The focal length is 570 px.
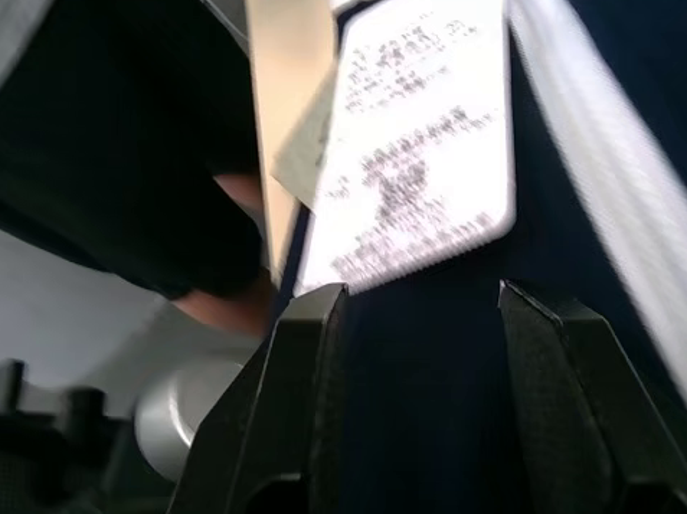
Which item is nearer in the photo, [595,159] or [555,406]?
[555,406]

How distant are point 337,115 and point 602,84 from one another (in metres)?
0.07

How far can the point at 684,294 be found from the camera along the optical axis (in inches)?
3.46

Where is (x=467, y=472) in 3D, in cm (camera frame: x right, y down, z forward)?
(1.7, 3.0, 7.8)

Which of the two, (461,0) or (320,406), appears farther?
(461,0)

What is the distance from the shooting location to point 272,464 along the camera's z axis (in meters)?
0.06

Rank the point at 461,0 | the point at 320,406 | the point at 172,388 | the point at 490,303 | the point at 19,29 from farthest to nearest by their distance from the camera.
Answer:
1. the point at 19,29
2. the point at 172,388
3. the point at 461,0
4. the point at 490,303
5. the point at 320,406

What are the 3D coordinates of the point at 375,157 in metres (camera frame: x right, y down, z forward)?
(0.008, -0.024, 0.137)

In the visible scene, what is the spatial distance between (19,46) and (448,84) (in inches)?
20.48

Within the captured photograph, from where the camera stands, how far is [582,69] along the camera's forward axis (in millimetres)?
119

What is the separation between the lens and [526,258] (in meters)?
0.10

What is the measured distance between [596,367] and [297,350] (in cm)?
3.4

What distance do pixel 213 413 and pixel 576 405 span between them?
0.130 feet

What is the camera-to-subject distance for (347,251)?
0.12m

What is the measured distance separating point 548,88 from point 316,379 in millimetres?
95

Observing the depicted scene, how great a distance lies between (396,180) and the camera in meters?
0.13

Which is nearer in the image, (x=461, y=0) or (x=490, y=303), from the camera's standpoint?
(x=490, y=303)

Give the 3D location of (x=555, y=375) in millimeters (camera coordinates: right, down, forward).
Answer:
(25, 14, 66)

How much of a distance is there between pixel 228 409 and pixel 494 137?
8.0cm

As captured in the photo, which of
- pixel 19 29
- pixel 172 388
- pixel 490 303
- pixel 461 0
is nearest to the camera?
pixel 490 303

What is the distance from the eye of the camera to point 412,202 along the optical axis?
0.12 m

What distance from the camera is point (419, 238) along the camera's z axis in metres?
0.12

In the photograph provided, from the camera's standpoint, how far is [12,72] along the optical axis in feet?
1.72
